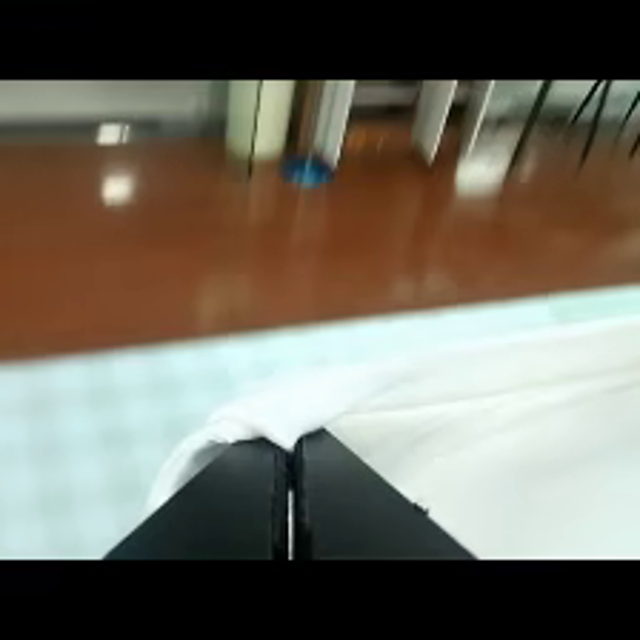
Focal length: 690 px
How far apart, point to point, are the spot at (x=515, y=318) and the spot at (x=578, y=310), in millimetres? ~133 millimetres
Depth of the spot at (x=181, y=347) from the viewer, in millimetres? ~978 millimetres
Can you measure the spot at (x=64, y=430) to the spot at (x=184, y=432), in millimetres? ~145 millimetres
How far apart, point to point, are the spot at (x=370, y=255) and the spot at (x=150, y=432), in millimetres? ~1044 millimetres
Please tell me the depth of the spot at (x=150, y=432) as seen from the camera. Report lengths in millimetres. ~854 millimetres
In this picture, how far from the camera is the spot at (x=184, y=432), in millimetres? ~863 millimetres
